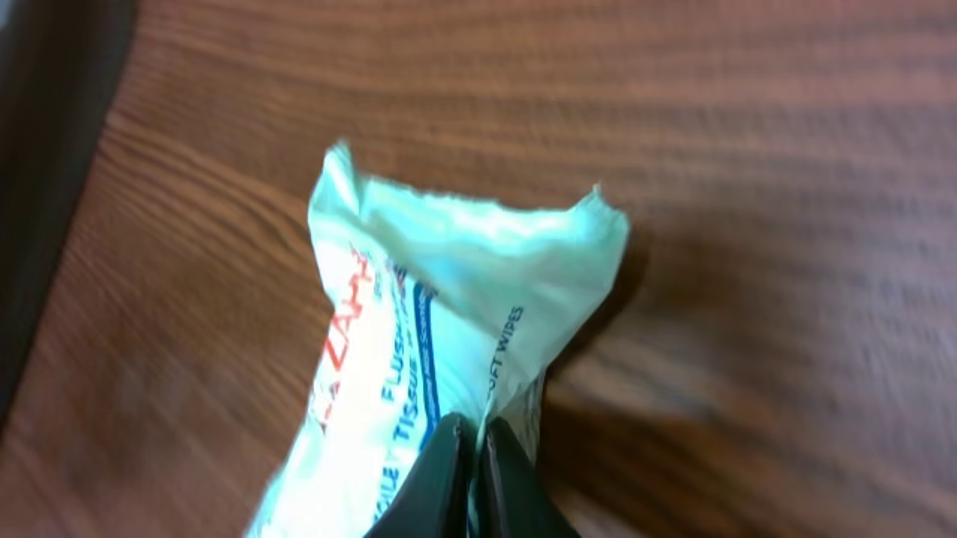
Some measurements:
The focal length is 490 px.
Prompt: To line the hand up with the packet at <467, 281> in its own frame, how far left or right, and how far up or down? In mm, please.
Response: Left 2 mm; up 20 mm

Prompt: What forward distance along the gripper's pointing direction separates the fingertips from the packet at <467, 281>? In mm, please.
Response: About 32 mm

